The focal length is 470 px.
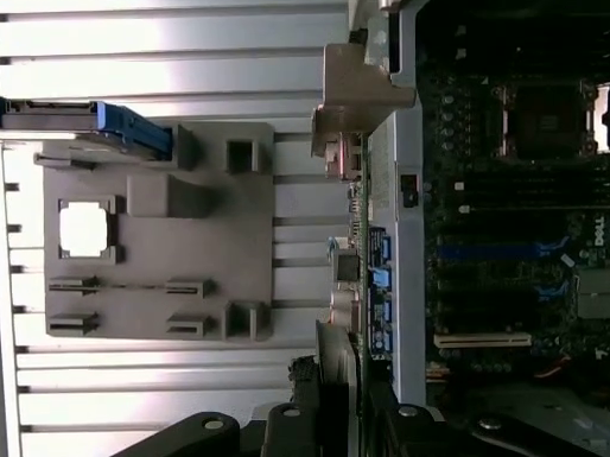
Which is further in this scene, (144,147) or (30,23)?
(30,23)

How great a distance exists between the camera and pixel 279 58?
17.49 inches

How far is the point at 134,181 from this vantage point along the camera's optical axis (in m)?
0.306

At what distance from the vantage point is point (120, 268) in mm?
448

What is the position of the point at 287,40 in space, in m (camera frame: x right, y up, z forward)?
(-0.016, 0.176, 0.443)

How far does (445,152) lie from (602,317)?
208mm

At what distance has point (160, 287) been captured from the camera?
426 mm

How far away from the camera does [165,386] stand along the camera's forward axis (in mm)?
458

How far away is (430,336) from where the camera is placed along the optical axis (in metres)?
0.429

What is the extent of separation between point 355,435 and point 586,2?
424 millimetres

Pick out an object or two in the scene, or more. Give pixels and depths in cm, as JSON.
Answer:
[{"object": "grey fixture", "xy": [151, 248], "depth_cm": 44.8}, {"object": "gpu", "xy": [343, 392], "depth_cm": 13.4}, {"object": "motherboard", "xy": [552, 223], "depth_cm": 42.2}]

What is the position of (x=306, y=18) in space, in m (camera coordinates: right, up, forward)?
(0.002, 0.197, 0.442)

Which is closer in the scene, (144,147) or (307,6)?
(144,147)

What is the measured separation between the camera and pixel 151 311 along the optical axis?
44.7 cm

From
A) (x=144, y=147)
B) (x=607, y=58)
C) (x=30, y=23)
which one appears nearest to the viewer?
(x=144, y=147)

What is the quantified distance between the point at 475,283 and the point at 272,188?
0.209 metres

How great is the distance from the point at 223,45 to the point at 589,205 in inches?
14.41

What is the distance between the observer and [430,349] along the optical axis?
1.410 feet
